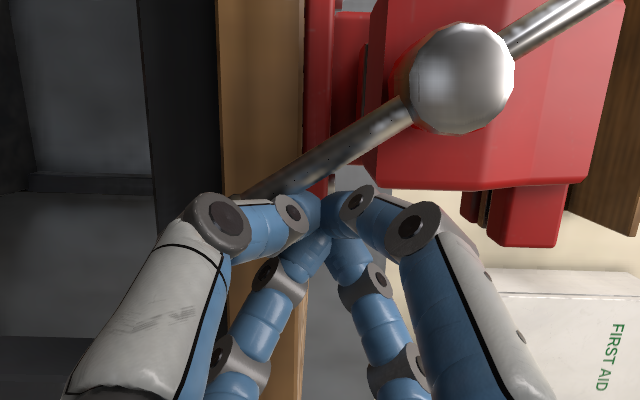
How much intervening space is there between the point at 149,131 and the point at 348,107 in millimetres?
113

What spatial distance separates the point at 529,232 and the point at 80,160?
1.020 metres

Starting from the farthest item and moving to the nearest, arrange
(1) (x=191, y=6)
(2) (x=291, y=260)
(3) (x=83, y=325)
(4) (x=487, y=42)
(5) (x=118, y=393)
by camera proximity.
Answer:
1. (3) (x=83, y=325)
2. (1) (x=191, y=6)
3. (2) (x=291, y=260)
4. (4) (x=487, y=42)
5. (5) (x=118, y=393)

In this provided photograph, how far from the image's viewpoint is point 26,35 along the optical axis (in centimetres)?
82.5

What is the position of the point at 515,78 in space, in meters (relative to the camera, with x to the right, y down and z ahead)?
(0.070, -0.043, 0.127)

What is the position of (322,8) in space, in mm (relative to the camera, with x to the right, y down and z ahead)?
(1, -88, 163)

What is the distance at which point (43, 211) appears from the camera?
0.933 meters

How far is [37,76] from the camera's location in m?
0.847

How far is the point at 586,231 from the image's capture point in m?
0.947

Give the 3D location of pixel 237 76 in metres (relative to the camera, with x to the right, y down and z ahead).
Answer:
(-0.038, -0.057, 0.166)

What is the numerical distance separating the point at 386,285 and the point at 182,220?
0.239 ft

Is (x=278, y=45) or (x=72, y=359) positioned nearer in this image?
(x=278, y=45)

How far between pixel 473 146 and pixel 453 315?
0.090 meters

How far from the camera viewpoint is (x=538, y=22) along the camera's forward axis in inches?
3.82

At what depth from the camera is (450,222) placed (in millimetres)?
73

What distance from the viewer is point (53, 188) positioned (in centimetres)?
85.2

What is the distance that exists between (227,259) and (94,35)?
3.241 feet

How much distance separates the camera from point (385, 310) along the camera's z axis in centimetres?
11.0

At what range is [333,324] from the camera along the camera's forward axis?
40.06 inches

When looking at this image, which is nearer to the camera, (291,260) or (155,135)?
(291,260)

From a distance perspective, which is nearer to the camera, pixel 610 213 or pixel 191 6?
pixel 191 6

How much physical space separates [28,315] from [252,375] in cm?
124.9

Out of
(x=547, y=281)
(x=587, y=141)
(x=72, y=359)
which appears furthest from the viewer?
(x=547, y=281)
